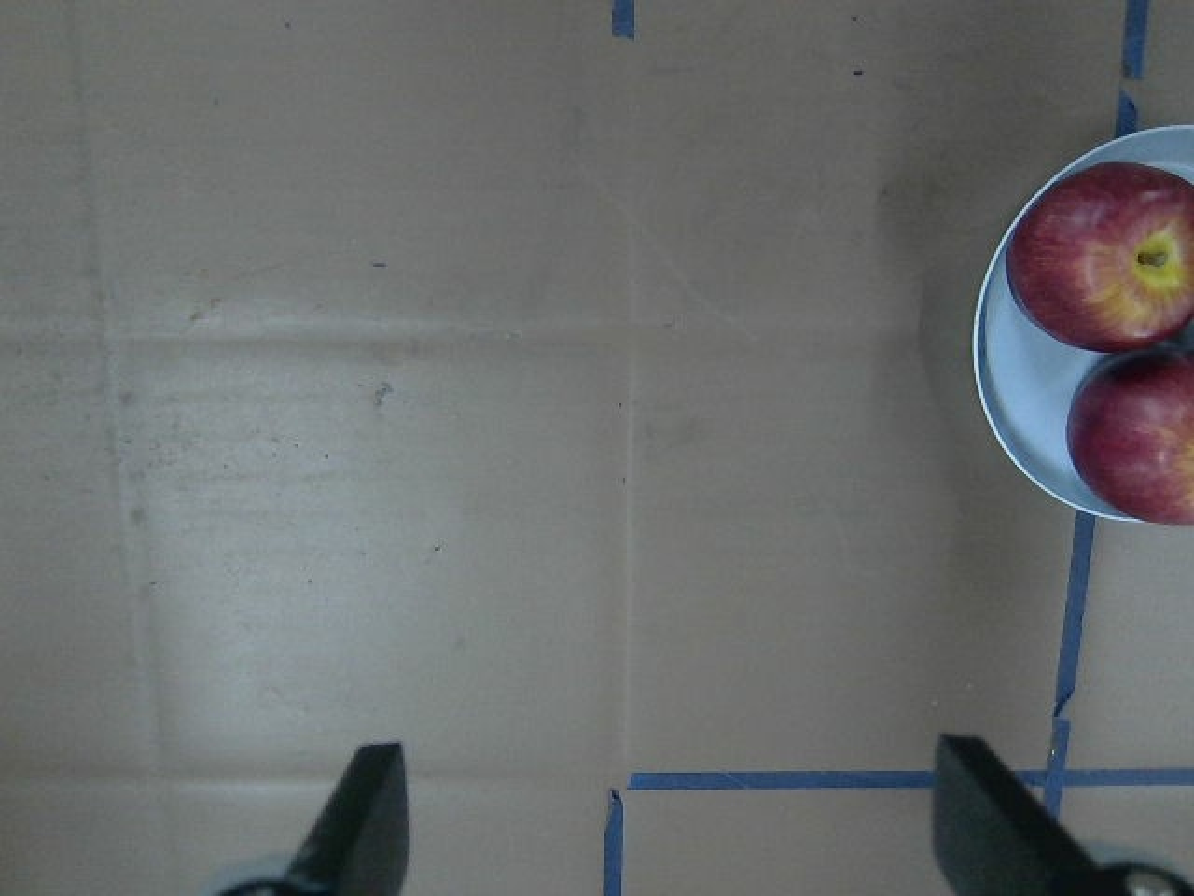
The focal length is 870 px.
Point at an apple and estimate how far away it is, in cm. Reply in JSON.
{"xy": [1101, 252], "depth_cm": 34.3}
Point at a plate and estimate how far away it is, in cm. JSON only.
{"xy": [1030, 374], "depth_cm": 41.2}
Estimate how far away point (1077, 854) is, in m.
0.112
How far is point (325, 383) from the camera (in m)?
0.417
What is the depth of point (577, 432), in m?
0.423
